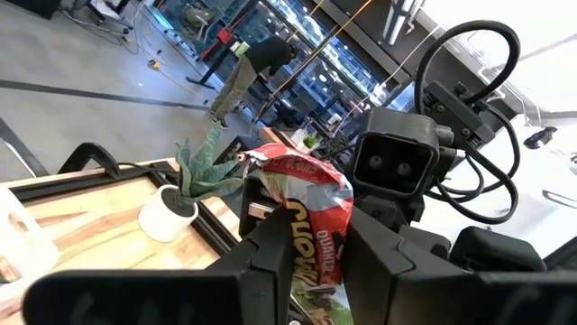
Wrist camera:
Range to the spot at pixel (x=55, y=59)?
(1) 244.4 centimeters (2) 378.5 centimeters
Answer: (1) 244.4 centimeters
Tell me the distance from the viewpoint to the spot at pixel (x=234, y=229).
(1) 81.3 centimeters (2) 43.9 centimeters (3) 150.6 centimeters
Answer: (1) 81.3 centimeters
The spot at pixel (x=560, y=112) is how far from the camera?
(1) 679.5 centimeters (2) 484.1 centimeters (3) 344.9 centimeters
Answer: (3) 344.9 centimeters
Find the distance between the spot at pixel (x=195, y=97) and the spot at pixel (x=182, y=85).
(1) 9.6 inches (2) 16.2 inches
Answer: (1) 9.6 inches
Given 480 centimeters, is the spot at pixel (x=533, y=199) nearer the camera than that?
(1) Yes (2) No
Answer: (1) Yes
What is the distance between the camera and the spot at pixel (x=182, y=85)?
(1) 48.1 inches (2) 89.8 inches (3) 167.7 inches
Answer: (3) 167.7 inches
